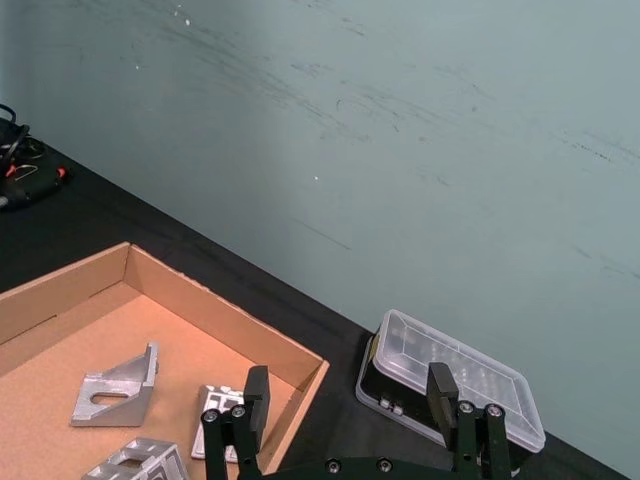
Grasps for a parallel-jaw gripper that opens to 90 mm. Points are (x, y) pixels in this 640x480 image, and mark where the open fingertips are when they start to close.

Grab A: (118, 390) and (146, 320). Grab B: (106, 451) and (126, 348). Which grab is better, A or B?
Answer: B

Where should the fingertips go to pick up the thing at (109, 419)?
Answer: [[82, 434], [161, 362]]

